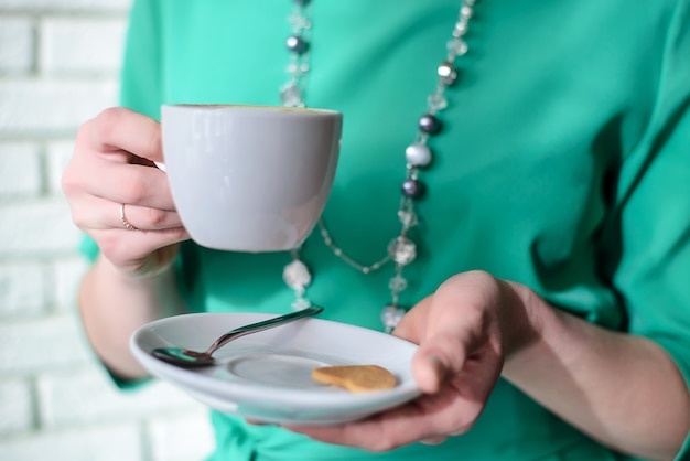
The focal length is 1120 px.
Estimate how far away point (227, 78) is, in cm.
79.4
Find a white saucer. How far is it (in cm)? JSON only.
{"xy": [278, 366], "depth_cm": 63.0}
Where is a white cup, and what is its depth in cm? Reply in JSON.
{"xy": [249, 171], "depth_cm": 57.7}
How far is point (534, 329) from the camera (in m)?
0.71
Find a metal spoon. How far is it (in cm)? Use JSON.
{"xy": [226, 339], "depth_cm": 64.7}
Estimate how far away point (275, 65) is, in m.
0.79
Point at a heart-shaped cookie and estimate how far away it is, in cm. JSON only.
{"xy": [356, 377], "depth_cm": 58.5}
